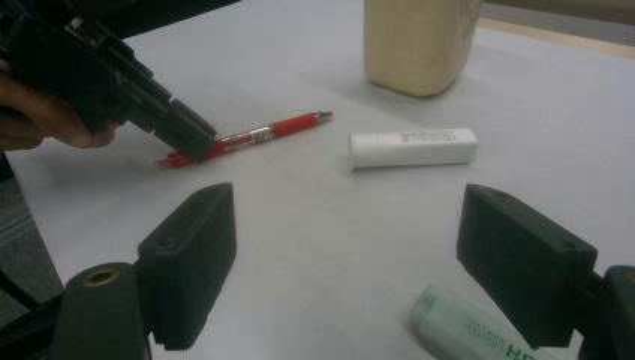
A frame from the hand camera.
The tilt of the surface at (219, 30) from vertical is 90°.
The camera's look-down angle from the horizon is 44°.
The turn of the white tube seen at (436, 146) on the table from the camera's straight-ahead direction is 89°.
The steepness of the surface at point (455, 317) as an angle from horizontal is 2°.
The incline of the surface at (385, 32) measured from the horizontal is 87°.
